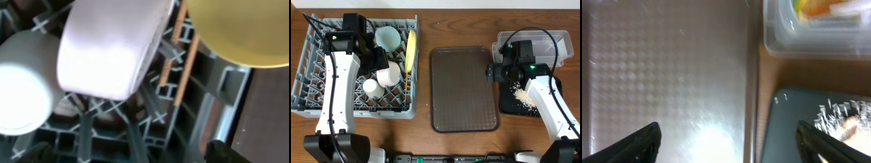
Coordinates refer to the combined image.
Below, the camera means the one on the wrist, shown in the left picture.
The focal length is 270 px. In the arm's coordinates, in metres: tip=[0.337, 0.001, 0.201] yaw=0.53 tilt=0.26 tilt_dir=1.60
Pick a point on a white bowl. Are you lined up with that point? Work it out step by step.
White bowl: at (111, 34)
Going straight down, the gripper lands at: (108, 81)
Error right in the picture: about 0.002 m
Error up in the picture: about 0.031 m
Picture right, in the arm's axes = (cos(yaw), sin(yaw)) = (cos(0.53), sin(0.53)) = (0.863, 0.506)
Picture up, in the arm's axes = (-sin(yaw), cos(yaw)) = (-0.506, 0.863)
Move = error right * picture right + error up * picture up = 0.002 * (0.863, 0.506) + 0.031 * (-0.506, 0.863) = (-0.014, 0.028) m
New position = tip + move = (0.337, 0.001) + (-0.014, 0.028) = (0.323, 0.029) m
Length of the move = sqrt((-0.014)^2 + 0.028^2) = 0.031 m
Lined up (within 0.02 m)? 0.031 >= 0.02, so no
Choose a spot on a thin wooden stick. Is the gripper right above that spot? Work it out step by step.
Thin wooden stick: at (189, 62)
Going straight down, the gripper lands at: (108, 81)
Error right in the picture: about 0.094 m
Error up in the picture: about -0.015 m (measured parallel to the ground, though from here the point appears above the landing spot)
Picture right, in the arm's axes = (cos(yaw), sin(yaw)) = (cos(0.53), sin(0.53)) = (0.863, 0.506)
Picture up, in the arm's axes = (-sin(yaw), cos(yaw)) = (-0.506, 0.863)
Move = error right * picture right + error up * picture up = 0.094 * (0.863, 0.506) + (-0.015) * (-0.506, 0.863) = (0.089, 0.035) m
New position = tip + move = (0.337, 0.001) + (0.089, 0.035) = (0.426, 0.036) m
Length of the move = sqrt(0.089^2 + 0.035^2) = 0.096 m
Lined up (within 0.02 m)? 0.096 >= 0.02, so no
